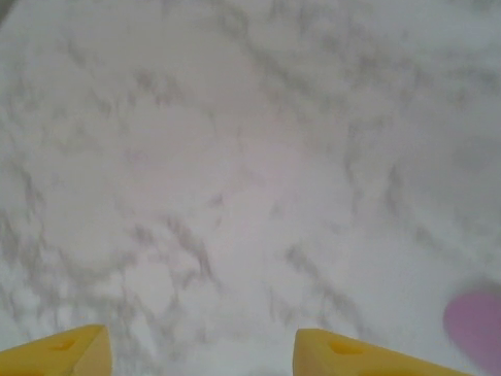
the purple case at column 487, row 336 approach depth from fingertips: 12.9 cm.
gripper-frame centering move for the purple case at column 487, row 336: 18.7 cm to the right / 13.0 cm down.
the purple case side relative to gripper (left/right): Right.
